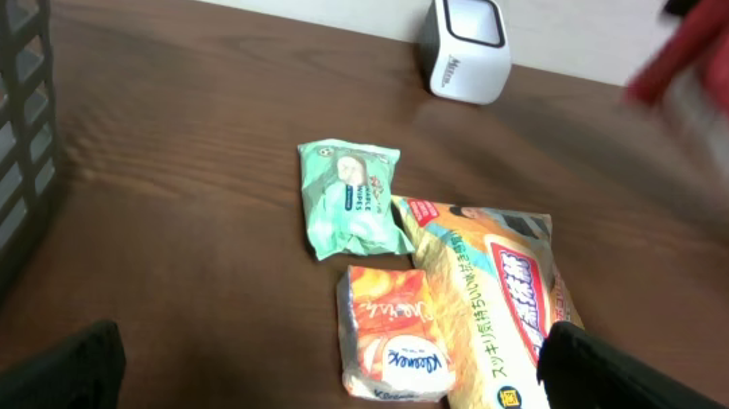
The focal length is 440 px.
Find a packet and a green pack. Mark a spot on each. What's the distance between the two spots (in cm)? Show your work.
Packet: at (396, 361), depth ≈ 22.6 cm
Green pack: at (348, 170), depth ≈ 31.8 cm
Difference across the image ≈ 10.6 cm
Depth difference = 31.8 - 22.6 = 9.2 cm
Total distance = sqrt(difference across the image^2 + depth difference^2) = sqrt(10.6^2 + 9.2^2) = 14.0 cm
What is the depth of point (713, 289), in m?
0.376
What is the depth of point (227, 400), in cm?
21.7
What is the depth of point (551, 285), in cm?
26.1
